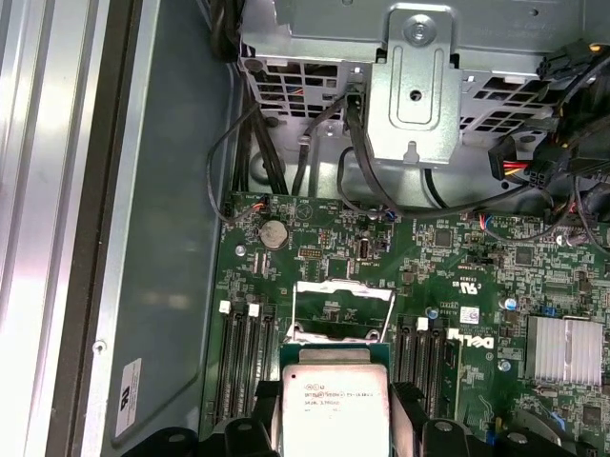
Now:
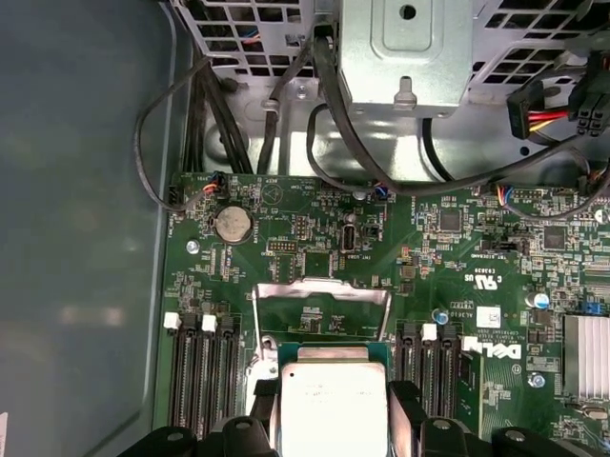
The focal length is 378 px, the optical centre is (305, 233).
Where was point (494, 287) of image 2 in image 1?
[474, 292]
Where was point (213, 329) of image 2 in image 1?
[256, 315]
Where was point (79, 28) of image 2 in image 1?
[186, 97]
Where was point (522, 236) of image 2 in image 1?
[499, 253]
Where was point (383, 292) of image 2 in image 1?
[389, 292]
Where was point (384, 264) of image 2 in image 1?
[390, 270]
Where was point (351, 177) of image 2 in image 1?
[366, 201]
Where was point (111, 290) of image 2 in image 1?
[187, 282]
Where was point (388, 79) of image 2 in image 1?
[400, 142]
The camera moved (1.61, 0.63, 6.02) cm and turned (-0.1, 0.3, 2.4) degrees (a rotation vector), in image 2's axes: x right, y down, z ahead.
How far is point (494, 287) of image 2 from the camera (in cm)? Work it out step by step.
Match in image 1: (474, 292)
Lens distortion: small
Corrected for the turn = (474, 292) rotated by (0.1, -0.3, -2.4) degrees = (474, 284)
Parallax in x = 474 - 494 = -20 px
Pixels from centre = 474 - 305 = 169 px
Depth = (focal length * move right - pixels from centre * move ahead) / parallax = (378 * 1.61 - 169 * 6.02) / (-20) = (608.58 - 1017.38) / (-20) = -408.8 / (-20) = 20.4 cm
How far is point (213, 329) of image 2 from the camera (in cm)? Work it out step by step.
Match in image 1: (256, 315)
Lens distortion: small
Corrected for the turn = (256, 315) rotated by (0.1, -0.3, -2.4) degrees = (257, 316)
Parallax in x = 257 - 213 = 44 px
Pixels from centre = 257 - 305 = -48 px
Depth = (focal length * move right - pixels from centre * move ahead) / parallax = (378 * 1.61 - (-48) * 6.02) / 44 = (608.58 - (-288.96)) / 44 = 897.54 / 44 = 20.4 cm
